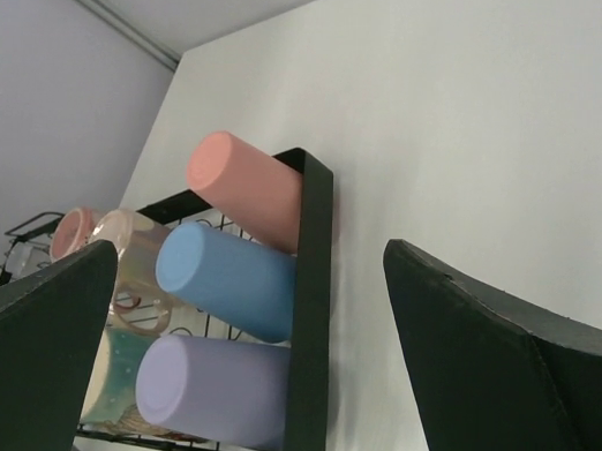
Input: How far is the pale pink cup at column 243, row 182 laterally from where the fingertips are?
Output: left by 10 millimeters
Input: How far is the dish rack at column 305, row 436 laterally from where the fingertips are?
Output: right by 37 millimeters
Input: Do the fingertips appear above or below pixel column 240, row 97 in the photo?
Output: below
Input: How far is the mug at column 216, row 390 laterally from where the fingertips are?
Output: left by 27 millimeters
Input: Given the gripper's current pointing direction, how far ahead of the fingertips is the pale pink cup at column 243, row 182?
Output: 173 millimeters
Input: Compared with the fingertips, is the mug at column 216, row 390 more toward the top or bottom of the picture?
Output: bottom
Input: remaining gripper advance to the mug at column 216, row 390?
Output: 11 millimeters
